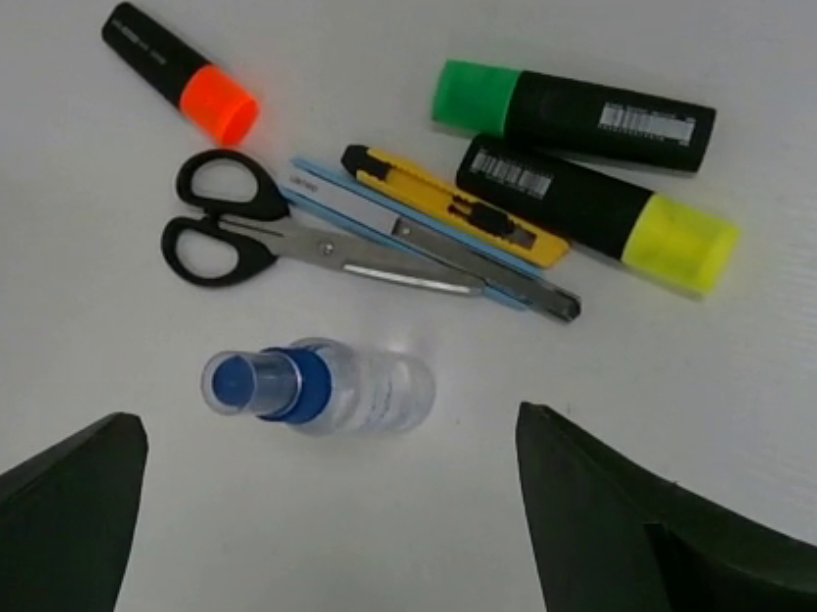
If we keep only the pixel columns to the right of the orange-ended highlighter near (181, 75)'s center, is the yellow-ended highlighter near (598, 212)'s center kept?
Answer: Yes.
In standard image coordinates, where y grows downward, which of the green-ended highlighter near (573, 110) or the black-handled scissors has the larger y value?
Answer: The black-handled scissors.
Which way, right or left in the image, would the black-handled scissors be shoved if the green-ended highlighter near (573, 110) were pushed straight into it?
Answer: Left.
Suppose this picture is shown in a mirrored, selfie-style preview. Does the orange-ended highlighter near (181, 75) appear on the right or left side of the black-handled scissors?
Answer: Right.
